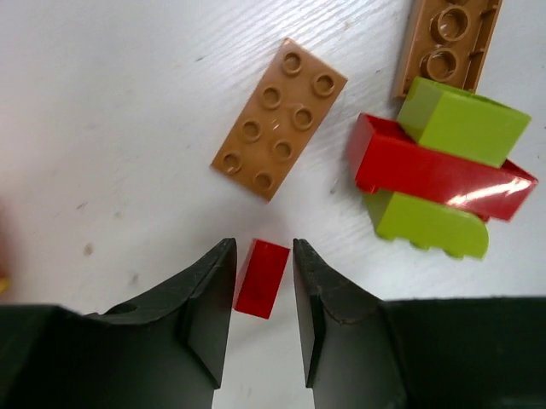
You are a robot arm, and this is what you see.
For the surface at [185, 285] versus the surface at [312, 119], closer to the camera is the surface at [185, 285].
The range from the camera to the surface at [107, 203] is 0.161 m.
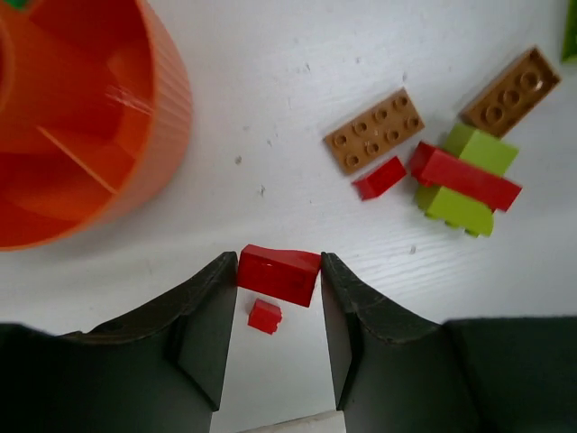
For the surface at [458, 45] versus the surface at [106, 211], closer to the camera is the surface at [106, 211].
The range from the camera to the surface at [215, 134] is 0.243 m.
